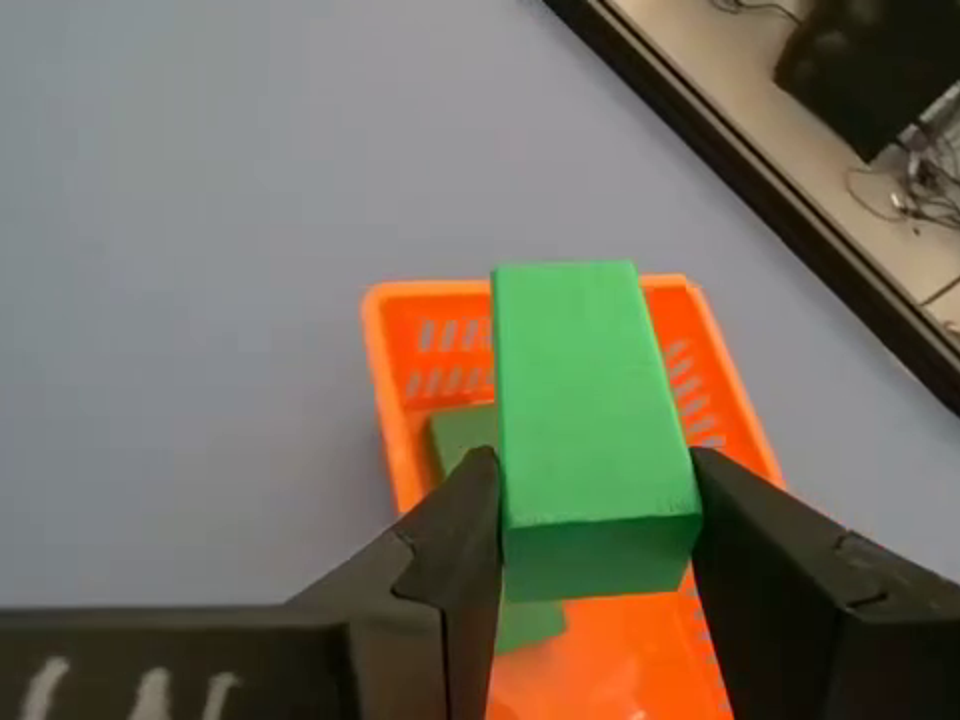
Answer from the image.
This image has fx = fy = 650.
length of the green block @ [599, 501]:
2.4 inches
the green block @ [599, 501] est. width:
1.1 inches
